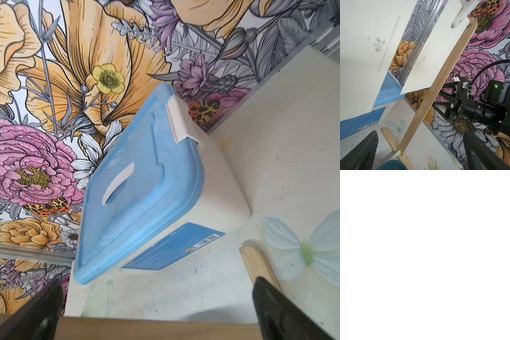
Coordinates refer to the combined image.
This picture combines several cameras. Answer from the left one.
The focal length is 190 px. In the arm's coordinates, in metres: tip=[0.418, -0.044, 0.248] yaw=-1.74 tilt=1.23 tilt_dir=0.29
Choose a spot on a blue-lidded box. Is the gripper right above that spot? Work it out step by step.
Blue-lidded box: at (142, 182)
Spot straight below the gripper: (321, 297)
Gap right in the picture ≈ -0.124 m
Gap up in the picture ≈ 0.135 m
Picture right, in the arm's axes = (cos(yaw), sin(yaw)) = (cos(-1.74), sin(-1.74)) = (-0.168, -0.986)
Picture up, in the arm's axes = (-sin(yaw), cos(yaw)) = (0.986, -0.168)
Move = gap right * picture right + gap up * picture up = -0.124 * (-0.168, -0.986) + 0.135 * (0.986, -0.168) = (0.154, 0.100) m
Target = tip + move = (0.418, -0.044) + (0.154, 0.100) = (0.572, 0.056) m
Length of the move = sqrt(0.154^2 + 0.100^2) = 0.184 m
Lined up (within 0.02 m)? 0.184 >= 0.02, so no
